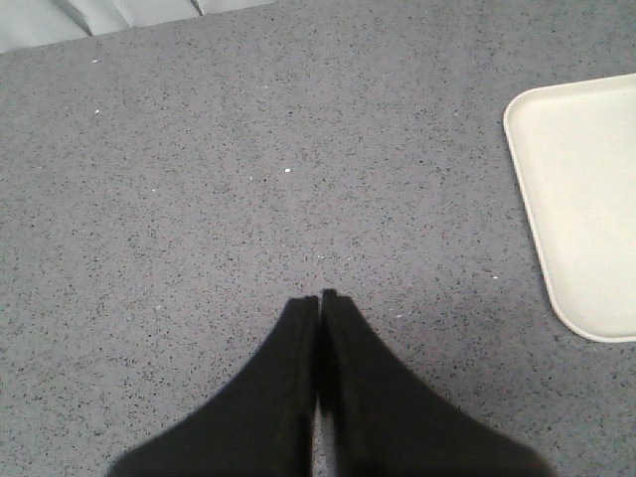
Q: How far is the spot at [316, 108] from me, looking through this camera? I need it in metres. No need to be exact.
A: 0.48 m
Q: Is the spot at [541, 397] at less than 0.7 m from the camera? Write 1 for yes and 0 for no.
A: 1
